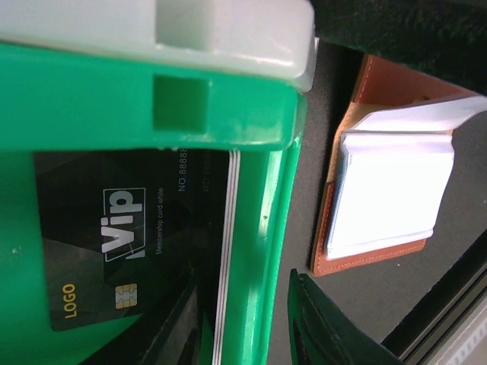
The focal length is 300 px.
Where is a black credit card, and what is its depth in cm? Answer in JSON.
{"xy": [131, 218], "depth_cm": 10.9}
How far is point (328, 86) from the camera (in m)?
0.145
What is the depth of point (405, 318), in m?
0.262
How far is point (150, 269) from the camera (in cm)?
11.8
